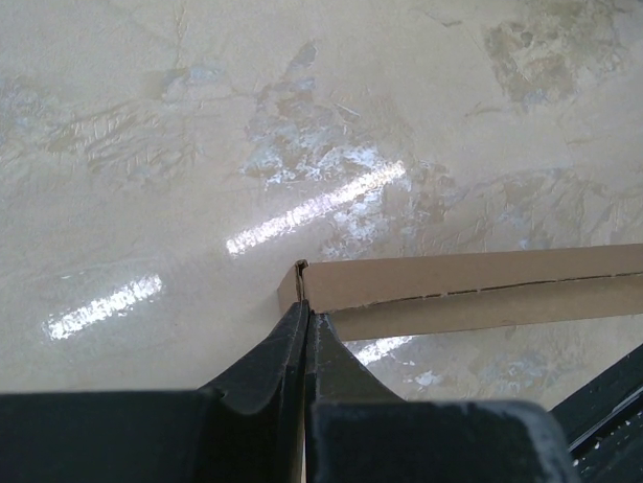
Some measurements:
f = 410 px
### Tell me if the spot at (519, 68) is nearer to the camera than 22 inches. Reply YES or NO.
YES.

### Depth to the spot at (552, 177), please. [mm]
Close to 335 millimeters.

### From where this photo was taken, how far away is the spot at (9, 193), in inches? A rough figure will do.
10 inches.

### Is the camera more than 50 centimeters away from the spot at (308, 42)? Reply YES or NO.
NO.

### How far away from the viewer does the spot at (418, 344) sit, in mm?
296 millimeters or so.

